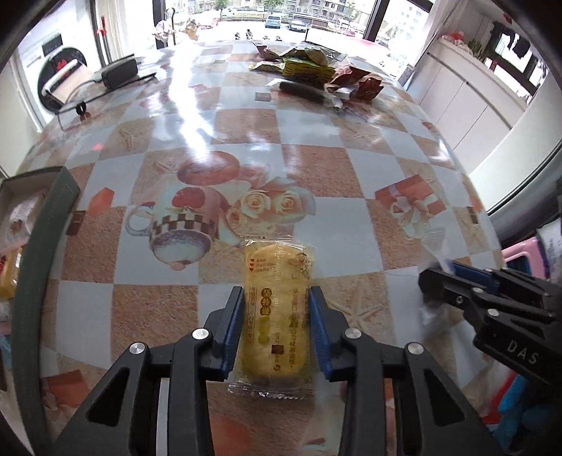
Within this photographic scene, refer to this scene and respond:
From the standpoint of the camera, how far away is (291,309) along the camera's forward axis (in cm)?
10.6

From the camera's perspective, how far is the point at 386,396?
106 millimetres

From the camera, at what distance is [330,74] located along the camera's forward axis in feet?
0.741

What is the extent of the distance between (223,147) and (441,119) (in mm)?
1805

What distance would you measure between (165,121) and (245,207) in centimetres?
15.1

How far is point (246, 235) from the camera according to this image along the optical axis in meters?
0.146

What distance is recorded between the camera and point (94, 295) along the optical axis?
11.1 centimetres

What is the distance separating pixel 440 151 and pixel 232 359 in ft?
1.205

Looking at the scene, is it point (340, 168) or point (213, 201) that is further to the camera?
point (340, 168)

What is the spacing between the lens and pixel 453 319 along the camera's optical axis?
0.136 metres

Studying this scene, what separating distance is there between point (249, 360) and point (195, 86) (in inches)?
12.56

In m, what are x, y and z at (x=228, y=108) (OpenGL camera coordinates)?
(-0.053, 0.147, -0.206)

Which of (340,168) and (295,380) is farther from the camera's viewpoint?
(340,168)

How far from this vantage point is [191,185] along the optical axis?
15.8cm

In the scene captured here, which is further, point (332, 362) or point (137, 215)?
point (137, 215)

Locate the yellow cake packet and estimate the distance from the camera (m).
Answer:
(278, 309), 0.106 m

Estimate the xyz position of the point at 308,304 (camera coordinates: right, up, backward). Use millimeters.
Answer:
(17, -34, -110)

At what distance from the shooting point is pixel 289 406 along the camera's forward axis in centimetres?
10.2
